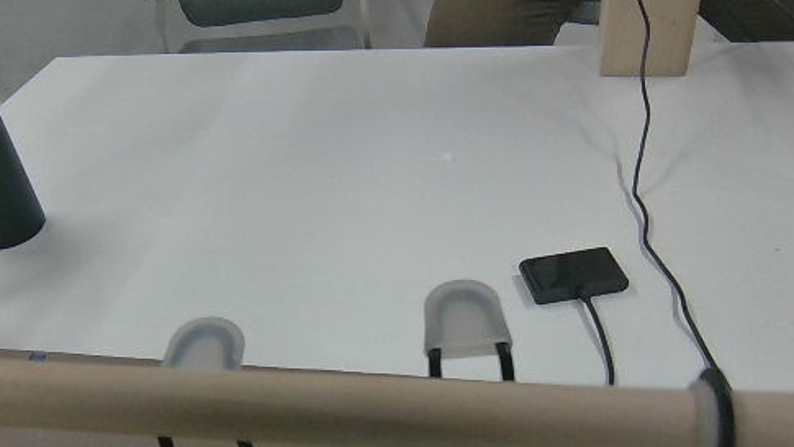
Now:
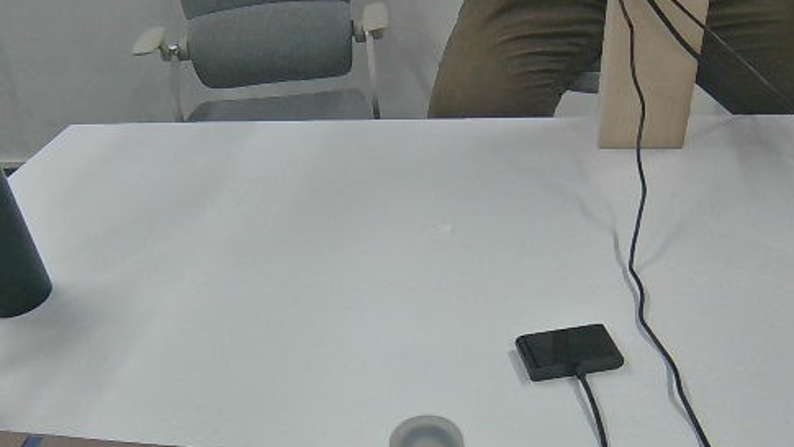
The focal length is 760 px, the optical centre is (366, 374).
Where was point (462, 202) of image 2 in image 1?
[462, 130]
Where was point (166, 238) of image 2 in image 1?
[160, 168]
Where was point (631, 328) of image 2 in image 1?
[635, 251]
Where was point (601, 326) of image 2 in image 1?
[605, 250]
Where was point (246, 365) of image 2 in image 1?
[247, 293]
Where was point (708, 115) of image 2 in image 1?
[710, 43]
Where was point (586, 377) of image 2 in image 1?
[591, 299]
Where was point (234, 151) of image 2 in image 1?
[227, 81]
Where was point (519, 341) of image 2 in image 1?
[523, 265]
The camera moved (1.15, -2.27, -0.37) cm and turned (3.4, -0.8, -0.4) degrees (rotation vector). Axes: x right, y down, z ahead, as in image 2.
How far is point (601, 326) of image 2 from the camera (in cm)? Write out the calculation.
Same point in image 1: (605, 250)
Lens distortion: small
Without the rotation = (605, 250) rotated by (-3.4, 0.8, 0.4) degrees = (615, 297)
Parallax in y = 297 - 326 = -29 px
Pixels from centre = 297 - 374 = -77 px
Depth = (focal length * move down - pixels from centre * move ahead) / parallax = (760 * (-2.27) - (-77) * (-0.37)) / (-29) = (-1725.2 - 28.49) / (-29) = -1753.69 / (-29) = 60.5 cm
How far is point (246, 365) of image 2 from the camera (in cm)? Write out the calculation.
Same point in image 1: (247, 293)
Lens distortion: small
Without the rotation = (247, 293) rotated by (-3.4, 0.8, 0.4) degrees = (259, 338)
Parallax in y = 338 - 365 = -27 px
Pixels from centre = 338 - 374 = -36 px
Depth = (focal length * move down - pixels from centre * move ahead) / parallax = (760 * (-2.27) - (-36) * (-0.37)) / (-27) = (-1725.2 - 13.32) / (-27) = -1738.52 / (-27) = 64.4 cm
